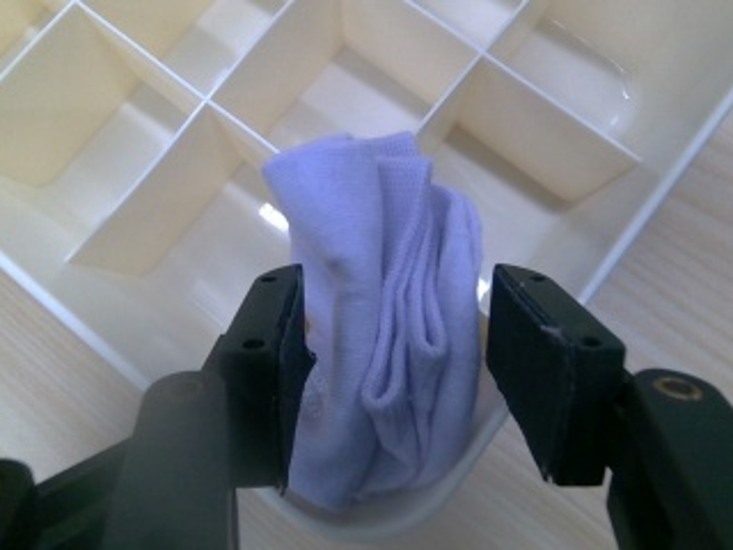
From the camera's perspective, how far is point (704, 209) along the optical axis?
0.20 metres

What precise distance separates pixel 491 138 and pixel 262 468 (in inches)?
6.10

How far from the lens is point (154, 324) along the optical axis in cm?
15.2

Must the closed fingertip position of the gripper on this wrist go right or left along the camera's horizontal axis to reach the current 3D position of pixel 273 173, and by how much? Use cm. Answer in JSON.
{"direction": "left", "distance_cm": 2.4}

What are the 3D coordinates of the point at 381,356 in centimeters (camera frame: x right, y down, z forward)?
(0.3, 1.6, 9.5)

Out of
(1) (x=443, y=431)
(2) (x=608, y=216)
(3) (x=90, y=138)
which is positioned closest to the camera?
(1) (x=443, y=431)

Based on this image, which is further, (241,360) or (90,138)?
(90,138)

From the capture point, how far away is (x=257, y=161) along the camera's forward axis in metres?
0.18

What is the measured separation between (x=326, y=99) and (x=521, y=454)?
0.15 m

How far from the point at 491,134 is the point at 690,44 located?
7.2 cm

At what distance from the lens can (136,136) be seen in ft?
0.66

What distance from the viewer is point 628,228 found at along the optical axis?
0.11 meters

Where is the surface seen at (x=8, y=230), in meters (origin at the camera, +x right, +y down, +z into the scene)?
(-0.098, -0.012, 0.132)

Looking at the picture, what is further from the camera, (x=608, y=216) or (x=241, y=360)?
(x=608, y=216)

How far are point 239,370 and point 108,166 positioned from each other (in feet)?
0.54

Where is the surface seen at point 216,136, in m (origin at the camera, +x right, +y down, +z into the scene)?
(-0.051, -0.047, 0.166)

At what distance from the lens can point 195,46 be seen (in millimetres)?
205

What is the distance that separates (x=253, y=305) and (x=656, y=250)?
175 mm

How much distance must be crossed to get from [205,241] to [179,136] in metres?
0.05

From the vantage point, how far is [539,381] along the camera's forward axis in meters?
0.08

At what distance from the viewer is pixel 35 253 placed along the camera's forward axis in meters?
0.13

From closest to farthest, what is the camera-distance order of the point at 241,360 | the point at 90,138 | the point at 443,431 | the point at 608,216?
the point at 241,360
the point at 443,431
the point at 608,216
the point at 90,138

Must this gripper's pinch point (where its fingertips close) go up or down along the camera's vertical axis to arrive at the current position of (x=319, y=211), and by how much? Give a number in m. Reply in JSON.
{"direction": "up", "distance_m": 0.021}

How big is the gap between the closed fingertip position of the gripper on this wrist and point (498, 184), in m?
0.10

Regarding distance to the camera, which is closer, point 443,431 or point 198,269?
point 443,431

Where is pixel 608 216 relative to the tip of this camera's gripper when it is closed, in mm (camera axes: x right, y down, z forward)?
(60, -25, 25)

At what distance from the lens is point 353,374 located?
0.306ft
